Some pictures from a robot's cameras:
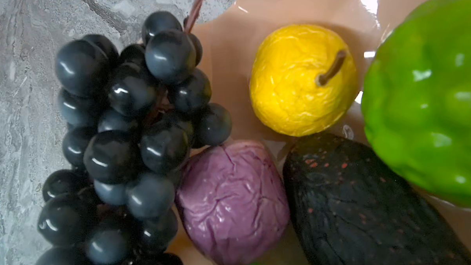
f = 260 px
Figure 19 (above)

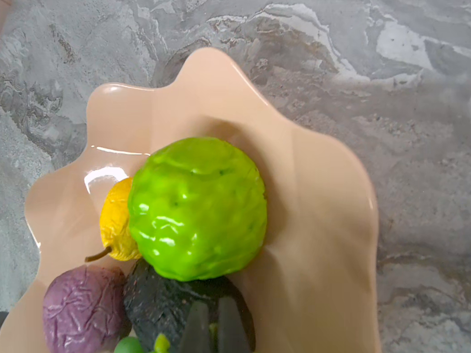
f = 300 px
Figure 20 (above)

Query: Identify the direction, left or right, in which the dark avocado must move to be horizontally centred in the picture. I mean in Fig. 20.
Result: Right
